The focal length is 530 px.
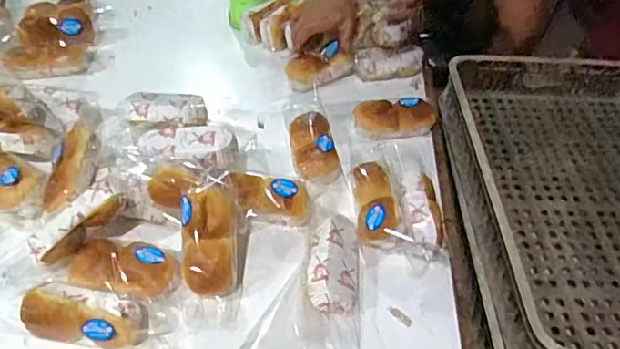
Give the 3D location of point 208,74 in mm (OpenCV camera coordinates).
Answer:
(-206, -204, 1084)

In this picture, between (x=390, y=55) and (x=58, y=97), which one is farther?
(x=390, y=55)

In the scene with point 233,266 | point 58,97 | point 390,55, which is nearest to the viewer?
point 233,266

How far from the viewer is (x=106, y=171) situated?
0.802 meters

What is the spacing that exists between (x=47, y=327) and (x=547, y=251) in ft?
2.378

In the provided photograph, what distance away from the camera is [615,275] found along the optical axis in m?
0.816

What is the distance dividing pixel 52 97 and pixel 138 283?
0.383 m

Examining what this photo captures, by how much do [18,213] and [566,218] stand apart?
848mm

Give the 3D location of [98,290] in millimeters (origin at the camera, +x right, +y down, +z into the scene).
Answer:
(-269, 147, 677)

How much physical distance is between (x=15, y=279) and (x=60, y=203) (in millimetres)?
118

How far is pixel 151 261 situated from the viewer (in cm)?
68.8

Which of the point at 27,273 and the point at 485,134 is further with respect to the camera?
the point at 485,134

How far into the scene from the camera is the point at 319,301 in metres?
0.683

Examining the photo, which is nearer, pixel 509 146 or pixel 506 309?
pixel 506 309

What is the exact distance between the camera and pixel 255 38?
3.778 ft

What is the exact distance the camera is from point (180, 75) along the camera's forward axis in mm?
1076

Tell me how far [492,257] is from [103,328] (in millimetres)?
548

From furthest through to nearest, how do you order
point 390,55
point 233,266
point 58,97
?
1. point 390,55
2. point 58,97
3. point 233,266

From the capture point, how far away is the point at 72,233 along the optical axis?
693 millimetres

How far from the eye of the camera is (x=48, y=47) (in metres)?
1.033

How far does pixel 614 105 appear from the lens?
1.105 meters

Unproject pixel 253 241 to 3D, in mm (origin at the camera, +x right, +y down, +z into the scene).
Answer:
(-84, 99, 789)

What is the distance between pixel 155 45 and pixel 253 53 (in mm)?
216
